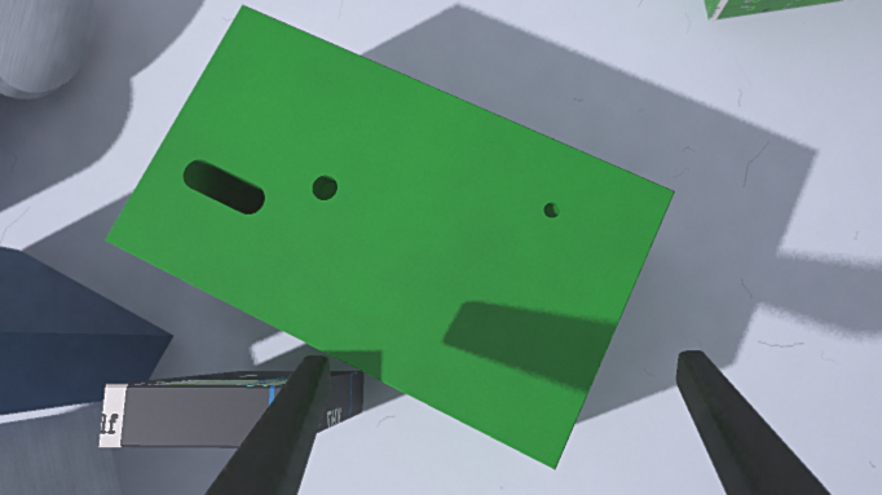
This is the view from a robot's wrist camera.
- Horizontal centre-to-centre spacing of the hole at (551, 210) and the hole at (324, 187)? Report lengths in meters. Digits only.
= 0.074
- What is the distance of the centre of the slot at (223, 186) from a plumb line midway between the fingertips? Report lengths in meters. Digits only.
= 0.108
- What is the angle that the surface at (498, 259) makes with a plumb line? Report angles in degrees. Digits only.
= 90
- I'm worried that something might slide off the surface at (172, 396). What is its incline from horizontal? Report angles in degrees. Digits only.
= 0
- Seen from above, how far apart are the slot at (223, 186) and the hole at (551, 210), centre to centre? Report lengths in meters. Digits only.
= 0.107
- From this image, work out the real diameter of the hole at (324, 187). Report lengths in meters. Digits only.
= 0.008
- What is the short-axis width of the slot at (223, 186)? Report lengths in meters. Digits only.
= 0.010
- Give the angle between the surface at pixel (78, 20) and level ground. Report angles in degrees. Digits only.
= 90
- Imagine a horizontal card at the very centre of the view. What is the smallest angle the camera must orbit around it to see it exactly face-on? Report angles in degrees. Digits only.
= 10
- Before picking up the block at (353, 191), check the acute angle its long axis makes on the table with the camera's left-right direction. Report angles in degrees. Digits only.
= 26
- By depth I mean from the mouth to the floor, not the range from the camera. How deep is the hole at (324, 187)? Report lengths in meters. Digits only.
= 0.009
